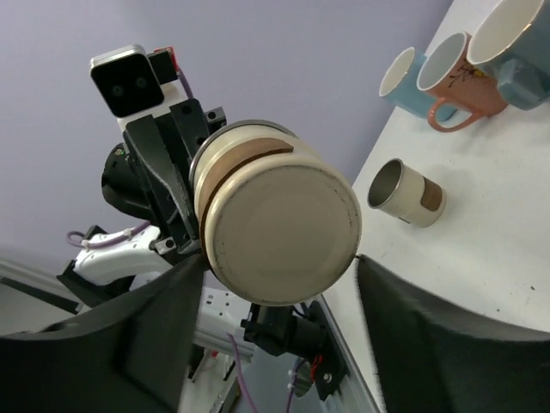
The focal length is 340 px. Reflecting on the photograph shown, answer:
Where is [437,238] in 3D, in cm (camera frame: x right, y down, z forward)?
(20.9, 3.6, 45.1)

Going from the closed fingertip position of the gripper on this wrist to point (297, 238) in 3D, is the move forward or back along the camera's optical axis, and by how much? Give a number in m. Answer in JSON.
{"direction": "back", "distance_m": 0.023}

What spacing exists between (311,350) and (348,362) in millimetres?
81

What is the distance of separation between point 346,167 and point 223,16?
425 mm

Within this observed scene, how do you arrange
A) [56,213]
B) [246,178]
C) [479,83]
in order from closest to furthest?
[246,178] → [479,83] → [56,213]

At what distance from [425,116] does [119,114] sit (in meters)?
0.465

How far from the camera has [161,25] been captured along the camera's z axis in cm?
69.0

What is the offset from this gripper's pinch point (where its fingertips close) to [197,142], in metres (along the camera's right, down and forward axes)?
(-0.056, -0.065, 0.080)

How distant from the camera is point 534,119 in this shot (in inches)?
15.21

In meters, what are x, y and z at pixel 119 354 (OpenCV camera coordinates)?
(-0.032, 0.028, 0.066)

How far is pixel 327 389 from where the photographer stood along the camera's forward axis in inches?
20.36

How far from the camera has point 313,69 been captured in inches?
29.44

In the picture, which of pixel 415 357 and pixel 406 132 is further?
pixel 406 132

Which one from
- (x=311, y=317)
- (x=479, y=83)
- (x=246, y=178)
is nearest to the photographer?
(x=246, y=178)

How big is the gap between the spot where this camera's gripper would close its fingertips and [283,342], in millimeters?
446

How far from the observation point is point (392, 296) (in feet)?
0.305

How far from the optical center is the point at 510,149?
1.313 ft

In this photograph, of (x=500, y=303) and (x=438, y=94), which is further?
(x=438, y=94)

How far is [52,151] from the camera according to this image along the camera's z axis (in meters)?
0.728

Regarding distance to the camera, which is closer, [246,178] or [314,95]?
[246,178]

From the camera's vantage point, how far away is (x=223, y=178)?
0.424 ft

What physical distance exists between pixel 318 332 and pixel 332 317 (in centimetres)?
4.4

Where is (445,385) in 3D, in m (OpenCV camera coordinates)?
(0.031, 0.033, 0.063)

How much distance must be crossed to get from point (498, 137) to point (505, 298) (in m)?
0.212

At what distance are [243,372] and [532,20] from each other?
94.7 cm

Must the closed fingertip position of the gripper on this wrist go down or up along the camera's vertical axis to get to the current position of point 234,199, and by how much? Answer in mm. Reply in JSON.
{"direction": "up", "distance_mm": 22}

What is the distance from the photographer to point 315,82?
75.6 cm
